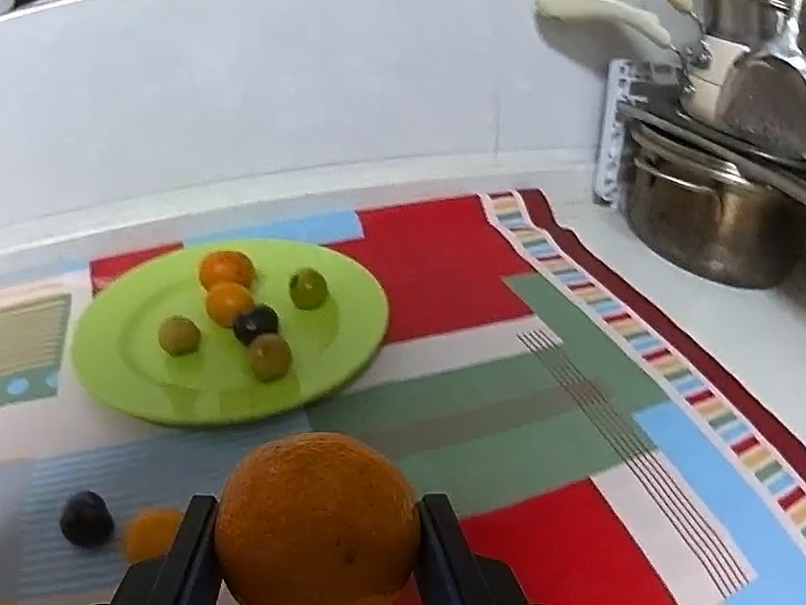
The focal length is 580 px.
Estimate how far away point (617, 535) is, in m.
0.252
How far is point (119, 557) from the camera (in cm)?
26.1
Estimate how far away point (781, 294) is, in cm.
42.4
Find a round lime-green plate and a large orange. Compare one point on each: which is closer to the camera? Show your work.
Round lime-green plate: pixel (123, 366), depth ~ 36.4 cm
Large orange: pixel (317, 529), depth ~ 9.4 cm
Comparison: 9.4 < 36.4
Closer: large orange
